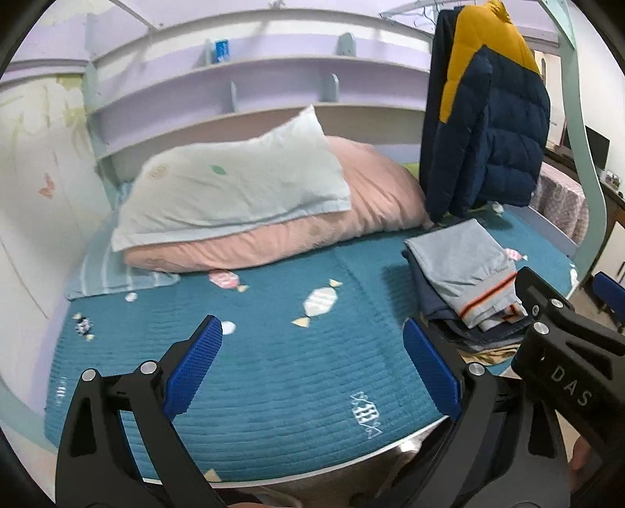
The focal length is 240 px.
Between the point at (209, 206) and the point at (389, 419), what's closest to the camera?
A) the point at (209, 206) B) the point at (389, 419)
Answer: B
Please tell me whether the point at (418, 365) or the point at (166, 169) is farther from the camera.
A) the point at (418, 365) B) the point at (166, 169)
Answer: B
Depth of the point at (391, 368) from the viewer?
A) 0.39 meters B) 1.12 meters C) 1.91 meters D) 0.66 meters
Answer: A
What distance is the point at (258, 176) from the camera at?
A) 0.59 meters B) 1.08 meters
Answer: A
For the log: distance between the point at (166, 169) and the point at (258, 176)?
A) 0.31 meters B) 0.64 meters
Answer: A
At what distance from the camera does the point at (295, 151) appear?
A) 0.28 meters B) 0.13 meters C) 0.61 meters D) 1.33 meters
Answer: C
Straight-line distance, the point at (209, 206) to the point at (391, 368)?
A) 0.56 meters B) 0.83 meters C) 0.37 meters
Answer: A
